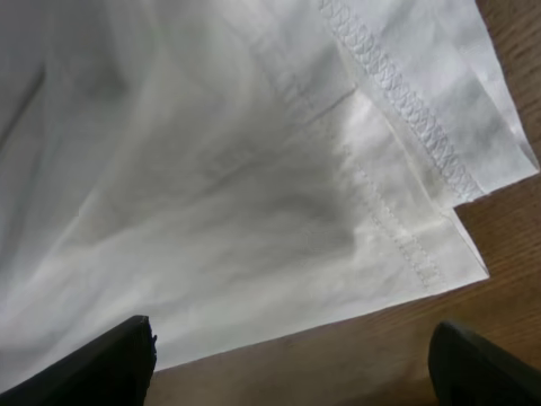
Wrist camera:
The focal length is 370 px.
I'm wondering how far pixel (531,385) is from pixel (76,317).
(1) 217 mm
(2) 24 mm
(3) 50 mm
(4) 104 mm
(1)
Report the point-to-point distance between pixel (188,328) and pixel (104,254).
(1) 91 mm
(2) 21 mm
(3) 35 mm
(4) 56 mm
(4)
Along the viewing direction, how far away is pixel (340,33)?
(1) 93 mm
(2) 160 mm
(1)
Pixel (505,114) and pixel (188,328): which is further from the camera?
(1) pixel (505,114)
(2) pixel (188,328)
(2)
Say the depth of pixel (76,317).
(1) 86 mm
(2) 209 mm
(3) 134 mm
(2)
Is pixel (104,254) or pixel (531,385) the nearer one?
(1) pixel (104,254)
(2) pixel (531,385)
(2)
